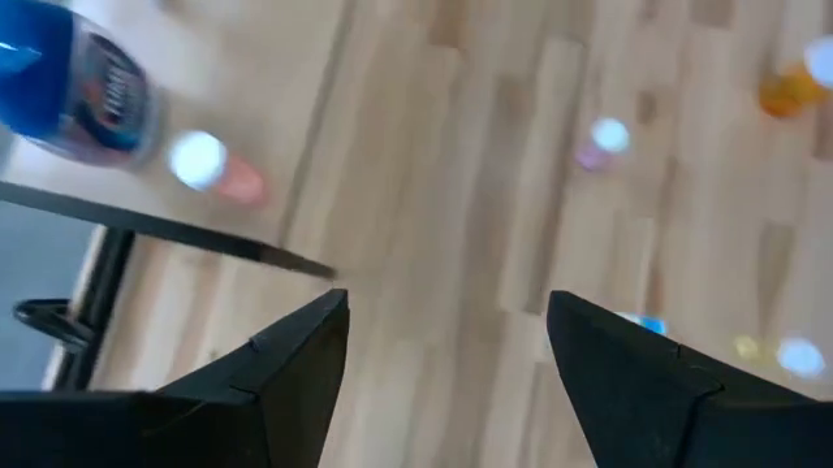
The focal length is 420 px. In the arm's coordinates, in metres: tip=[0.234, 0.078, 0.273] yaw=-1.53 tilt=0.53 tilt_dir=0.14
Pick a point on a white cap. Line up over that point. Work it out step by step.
White cap: pixel (198, 156)
Going straight down, the gripper lands at: (451, 314)
Error right in the image ~ -0.124 m
Error up in the image ~ 0.077 m
Image right, in the arm's axes = (cos(yaw), sin(yaw)) = (cos(-1.53), sin(-1.53)) = (0.041, -0.999)
Image up, in the arm's axes = (-sin(yaw), cos(yaw)) = (0.999, 0.041)
Move = error right * image right + error up * image up = -0.124 * (0.041, -0.999) + 0.077 * (0.999, 0.041) = (0.072, 0.127) m
New position = tip + move = (0.234, 0.078) + (0.072, 0.127) = (0.306, 0.205) m
Distance to move = sqrt(0.072**2 + 0.127**2) = 0.146 m
Lined up to begin with (within 0.02 m)? 0.146 >= 0.02, so no
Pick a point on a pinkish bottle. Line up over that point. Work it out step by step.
Pinkish bottle: pixel (608, 143)
Going straight down, the gripper lands at: (451, 314)
Error right in the image ~ 0.133 m
Error up in the image ~ 0.138 m
Image right, in the arm's axes = (cos(yaw), sin(yaw)) = (cos(-1.53), sin(-1.53)) = (0.041, -0.999)
Image up, in the arm's axes = (-sin(yaw), cos(yaw)) = (0.999, 0.041)
Move = error right * image right + error up * image up = 0.133 * (0.041, -0.999) + 0.138 * (0.999, 0.041) = (0.143, -0.127) m
New position = tip + move = (0.234, 0.078) + (0.143, -0.127) = (0.377, -0.049) m
Distance to move = sqrt(0.143**2 + (-0.127)**2) = 0.191 m
Lined up to begin with (within 0.02 m)? 0.191 >= 0.02, so no
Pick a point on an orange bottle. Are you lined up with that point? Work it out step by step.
Orange bottle: pixel (797, 90)
Going straight down, the gripper lands at: (451, 314)
Error right in the image ~ 0.311 m
Error up in the image ~ 0.193 m
Image right, in the arm's axes = (cos(yaw), sin(yaw)) = (cos(-1.53), sin(-1.53)) = (0.041, -0.999)
Image up, in the arm's axes = (-sin(yaw), cos(yaw)) = (0.999, 0.041)
Move = error right * image right + error up * image up = 0.311 * (0.041, -0.999) + 0.193 * (0.999, 0.041) = (0.206, -0.303) m
New position = tip + move = (0.234, 0.078) + (0.206, -0.303) = (0.440, -0.225) m
Distance to move = sqrt(0.206**2 + (-0.303)**2) = 0.366 m
Lined up (within 0.02 m)? 0.366 >= 0.02, so no
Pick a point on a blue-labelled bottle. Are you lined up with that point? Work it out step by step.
Blue-labelled bottle: pixel (80, 92)
Going straight down, the gripper lands at: (451, 314)
Error right in the image ~ -0.182 m
Error up in the image ~ 0.108 m
Image right, in the arm's axes = (cos(yaw), sin(yaw)) = (cos(-1.53), sin(-1.53)) = (0.041, -0.999)
Image up, in the arm's axes = (-sin(yaw), cos(yaw)) = (0.999, 0.041)
Move = error right * image right + error up * image up = -0.182 * (0.041, -0.999) + 0.108 * (0.999, 0.041) = (0.100, 0.186) m
New position = tip + move = (0.234, 0.078) + (0.100, 0.186) = (0.334, 0.264) m
Distance to move = sqrt(0.100**2 + 0.186**2) = 0.211 m
Lined up (within 0.02 m)? 0.211 >= 0.02, so no
